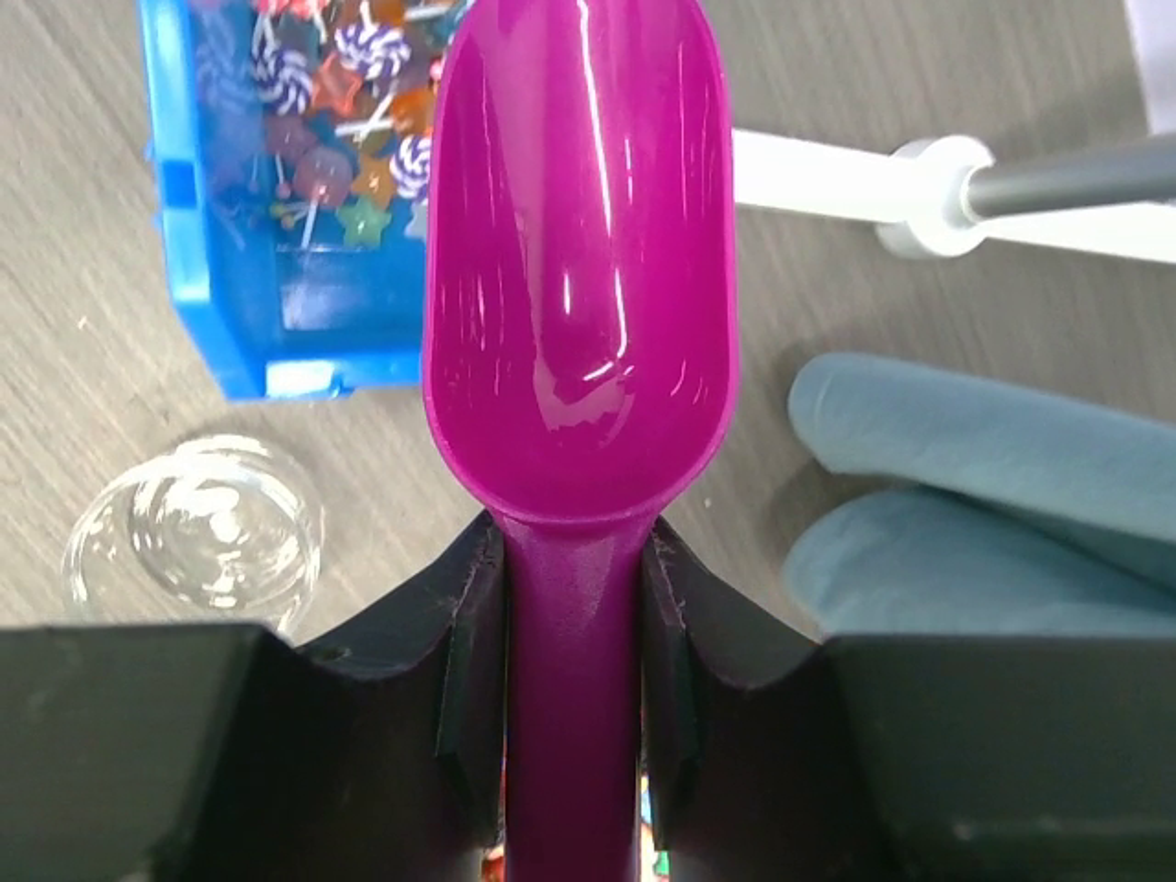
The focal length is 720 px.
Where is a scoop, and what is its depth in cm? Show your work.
Pixel: (581, 368)
Opposite edges: (438, 441), (719, 441)
Span in the image = 719 − 438 = 281 px
Actual span ≈ 4.8 cm
Distance from the camera = focal length × actual span ÷ span in the image = 720 × 4.8 ÷ 281 = 12.3 cm
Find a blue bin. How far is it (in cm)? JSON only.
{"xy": [287, 320], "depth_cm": 29.9}
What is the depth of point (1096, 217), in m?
0.38
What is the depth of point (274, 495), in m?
0.31
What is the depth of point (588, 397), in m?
0.14
